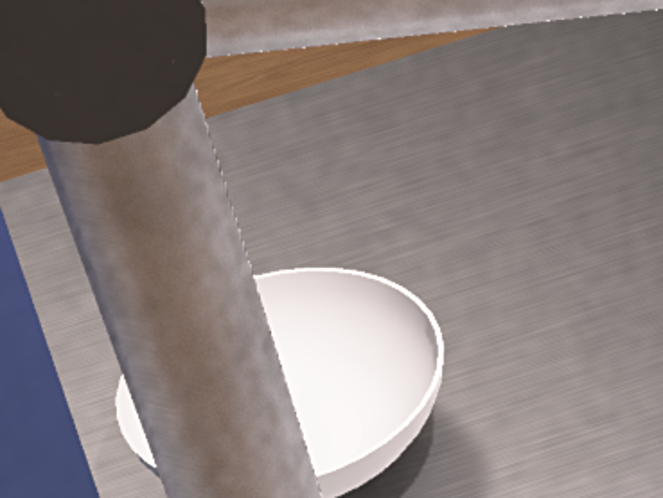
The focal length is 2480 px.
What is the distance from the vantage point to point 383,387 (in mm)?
1515

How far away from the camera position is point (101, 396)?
5.179ft

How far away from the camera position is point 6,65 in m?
0.93

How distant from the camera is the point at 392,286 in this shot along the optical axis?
1.51 metres
